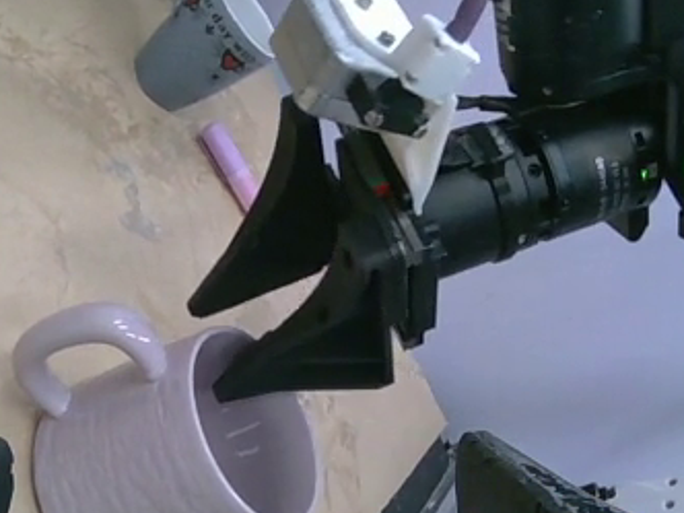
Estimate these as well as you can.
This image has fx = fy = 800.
Q1. To move the handle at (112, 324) off the picture by the shortest route, should it be slid right or left?
A1. Left

Q2. Would a sideways shift to the camera's right take the gripper away from or toward the handle?
A2. Away from

Q3. To make the mug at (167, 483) as far from the camera as the grey cup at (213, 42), which way would the mug need to move, toward the camera or away from the camera?
A3. Away from the camera

Q4. Would the grey cup need a longer hook than the handle to pull it in to the camera?
A4. Yes

